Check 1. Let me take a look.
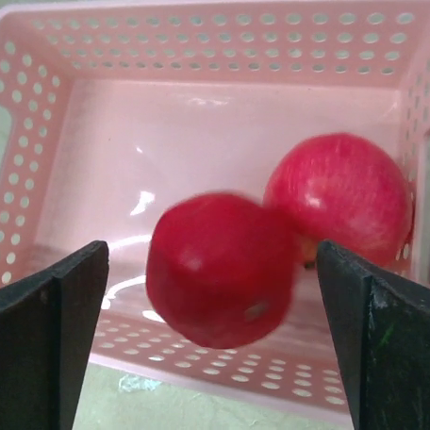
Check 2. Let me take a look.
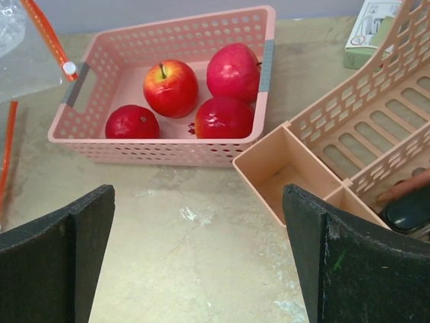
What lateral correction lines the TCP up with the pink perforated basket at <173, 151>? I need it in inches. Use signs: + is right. -1.2
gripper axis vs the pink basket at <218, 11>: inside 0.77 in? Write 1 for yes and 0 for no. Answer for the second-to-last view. 0
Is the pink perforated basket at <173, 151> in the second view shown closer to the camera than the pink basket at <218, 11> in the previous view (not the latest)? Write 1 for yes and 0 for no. 0
